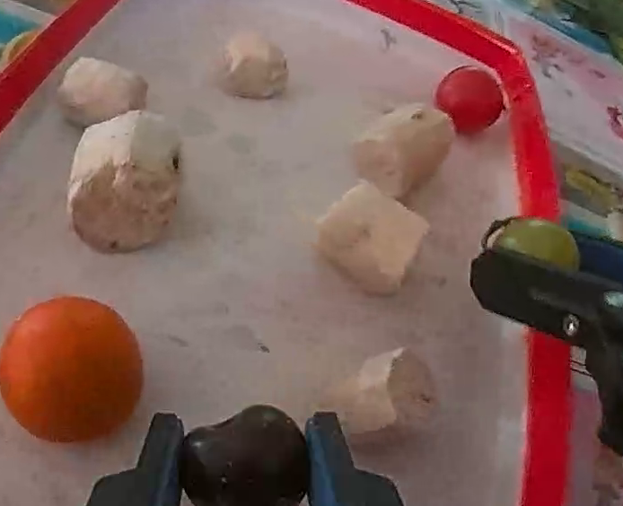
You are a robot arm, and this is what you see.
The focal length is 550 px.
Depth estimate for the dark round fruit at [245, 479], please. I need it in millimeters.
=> 101 millimeters
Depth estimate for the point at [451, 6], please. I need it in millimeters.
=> 345 millimeters
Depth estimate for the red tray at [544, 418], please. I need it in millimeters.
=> 151 millimeters
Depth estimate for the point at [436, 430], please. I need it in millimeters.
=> 161 millimeters
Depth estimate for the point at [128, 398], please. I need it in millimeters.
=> 123 millimeters
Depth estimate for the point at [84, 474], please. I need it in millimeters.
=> 123 millimeters
